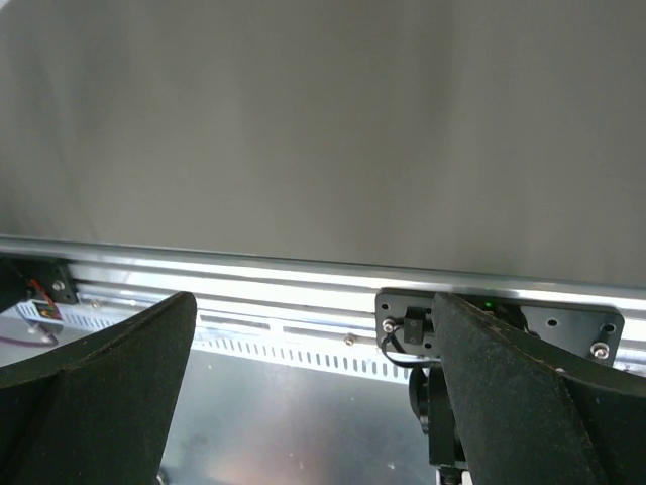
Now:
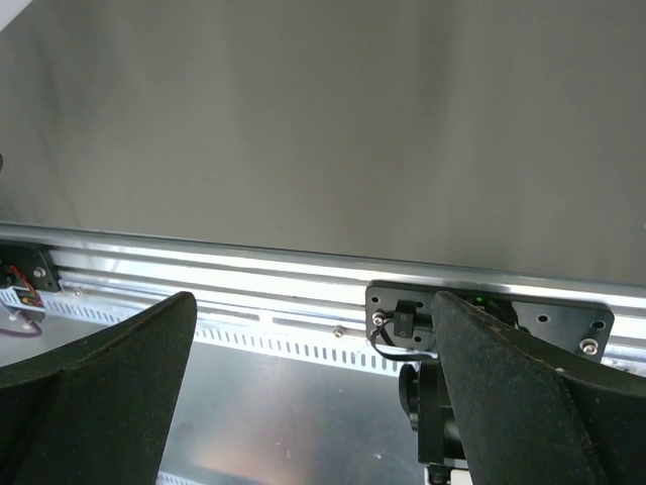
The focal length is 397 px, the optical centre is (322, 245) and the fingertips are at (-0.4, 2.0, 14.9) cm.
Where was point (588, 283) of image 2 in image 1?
[596, 287]
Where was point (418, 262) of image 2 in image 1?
[426, 268]
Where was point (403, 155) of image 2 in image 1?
[407, 163]
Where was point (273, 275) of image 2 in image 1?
[282, 284]
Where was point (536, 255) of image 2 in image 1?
[543, 259]
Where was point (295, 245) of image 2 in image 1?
[304, 254]
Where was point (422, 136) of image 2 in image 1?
[425, 144]
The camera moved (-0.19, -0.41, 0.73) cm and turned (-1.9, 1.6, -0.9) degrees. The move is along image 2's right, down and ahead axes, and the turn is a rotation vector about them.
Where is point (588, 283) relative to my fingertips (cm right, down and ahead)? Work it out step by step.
Same point in image 1: (596, 287)
Lens distortion: small
Without the rotation = (596, 287) rotated by (1.9, -1.6, 0.9) degrees = (579, 277)
Disparity in x = 579 - 588 = -9 px, too small to triangulate
Depth ≈ 30.9 cm
Right of the camera ≈ 21.0 cm
Down from the camera ≈ 3.0 cm
Offset = (right, down, depth) - fingertips = (21.0, 3.0, 30.9) - (-0.4, 2.0, 14.9) = (21.4, 1.0, 16.0) cm
Would the fingertips close on that exact spot? no
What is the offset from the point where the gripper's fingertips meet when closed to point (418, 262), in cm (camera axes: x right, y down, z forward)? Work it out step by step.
Same point in image 1: (426, 268)
Lens distortion: small
Without the rotation = (426, 268) rotated by (1.9, -1.6, 0.9) degrees = (414, 256)
Disparity in y = 256 - 262 = -6 px, too small to triangulate
Depth ≈ 34.5 cm
Right of the camera = (x - centre x) × depth / focal length = (418 - 322) × 34.5 / 397 = 8.3 cm
Down from the camera = (y - centre y) × depth / focal length = (262 - 245) × 34.5 / 397 = 1.5 cm
Offset = (right, down, depth) - fingertips = (8.3, 1.5, 34.5) - (-0.4, 2.0, 14.9) = (8.7, -0.5, 19.6) cm
Would the fingertips close on that exact spot? no
